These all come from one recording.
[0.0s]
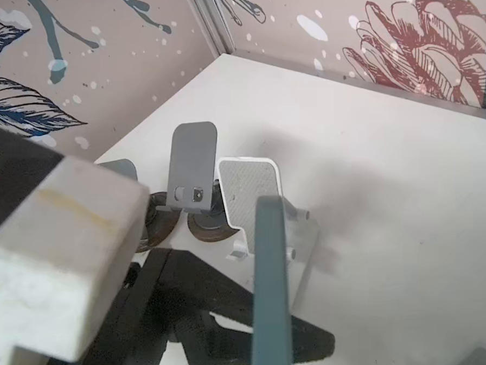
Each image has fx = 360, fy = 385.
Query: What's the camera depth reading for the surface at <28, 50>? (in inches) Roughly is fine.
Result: 26 inches
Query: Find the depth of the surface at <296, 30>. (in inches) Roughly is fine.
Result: 25 inches
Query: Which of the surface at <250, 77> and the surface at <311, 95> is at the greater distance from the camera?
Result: The surface at <250, 77>
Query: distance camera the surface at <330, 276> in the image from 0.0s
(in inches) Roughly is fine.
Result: 14 inches
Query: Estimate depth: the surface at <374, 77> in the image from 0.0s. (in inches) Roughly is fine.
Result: 22 inches
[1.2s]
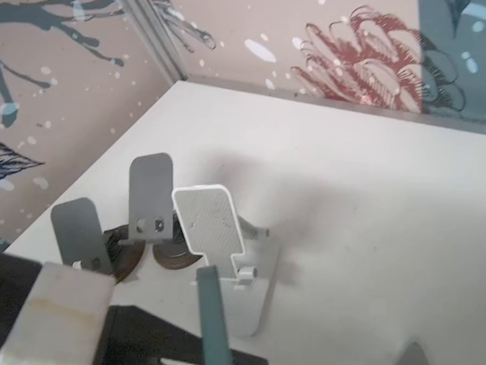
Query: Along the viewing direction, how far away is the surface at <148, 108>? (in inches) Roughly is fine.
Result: 33 inches
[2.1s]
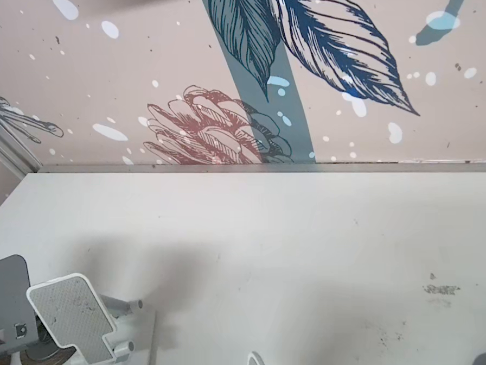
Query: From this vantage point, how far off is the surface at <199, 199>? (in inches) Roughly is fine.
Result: 21 inches
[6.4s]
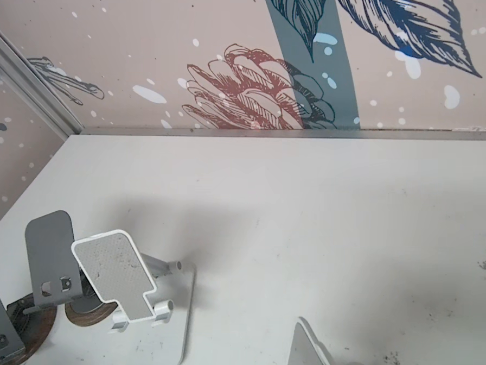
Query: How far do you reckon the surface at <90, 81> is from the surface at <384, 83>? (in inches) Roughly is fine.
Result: 21 inches
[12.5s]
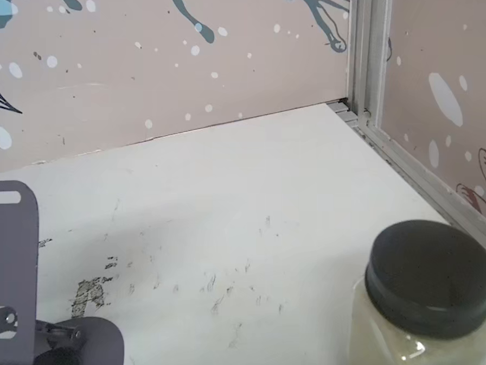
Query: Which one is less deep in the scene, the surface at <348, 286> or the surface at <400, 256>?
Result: The surface at <400, 256>
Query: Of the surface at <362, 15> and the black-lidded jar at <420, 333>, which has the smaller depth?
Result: The black-lidded jar at <420, 333>
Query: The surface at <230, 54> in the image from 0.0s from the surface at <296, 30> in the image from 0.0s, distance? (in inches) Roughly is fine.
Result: 9 inches
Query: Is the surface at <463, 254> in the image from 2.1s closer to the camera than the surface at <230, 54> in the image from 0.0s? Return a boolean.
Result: True
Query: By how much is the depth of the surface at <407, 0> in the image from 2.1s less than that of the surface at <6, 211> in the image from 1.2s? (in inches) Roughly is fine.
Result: 14 inches
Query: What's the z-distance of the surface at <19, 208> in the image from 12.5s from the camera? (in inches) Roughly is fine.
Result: 7 inches
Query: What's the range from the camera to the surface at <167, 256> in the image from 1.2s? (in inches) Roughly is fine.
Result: 18 inches
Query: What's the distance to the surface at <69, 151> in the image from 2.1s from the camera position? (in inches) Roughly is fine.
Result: 30 inches
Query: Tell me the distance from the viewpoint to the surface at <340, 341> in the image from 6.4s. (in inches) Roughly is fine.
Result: 12 inches
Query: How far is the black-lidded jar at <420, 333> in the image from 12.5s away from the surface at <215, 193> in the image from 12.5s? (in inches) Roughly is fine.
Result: 11 inches
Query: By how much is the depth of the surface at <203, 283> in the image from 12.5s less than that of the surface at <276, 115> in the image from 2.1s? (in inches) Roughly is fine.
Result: 9 inches
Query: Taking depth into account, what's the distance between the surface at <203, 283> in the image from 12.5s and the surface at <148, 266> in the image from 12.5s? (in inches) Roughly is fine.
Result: 2 inches
